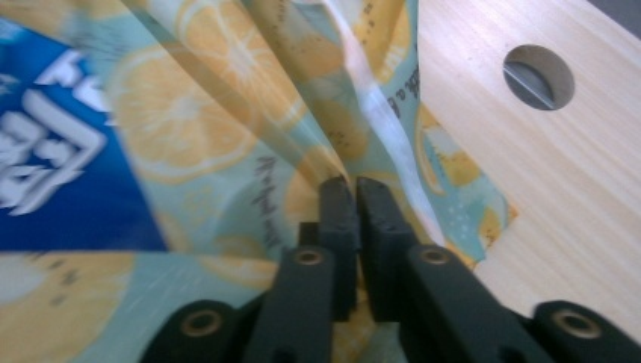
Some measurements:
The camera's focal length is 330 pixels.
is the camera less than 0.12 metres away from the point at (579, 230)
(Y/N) N.
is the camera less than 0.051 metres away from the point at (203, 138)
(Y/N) N.
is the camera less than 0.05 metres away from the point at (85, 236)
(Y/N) N.
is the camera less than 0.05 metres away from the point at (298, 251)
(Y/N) N.
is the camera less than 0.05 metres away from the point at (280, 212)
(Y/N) N.
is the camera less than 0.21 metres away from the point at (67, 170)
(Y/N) Y.
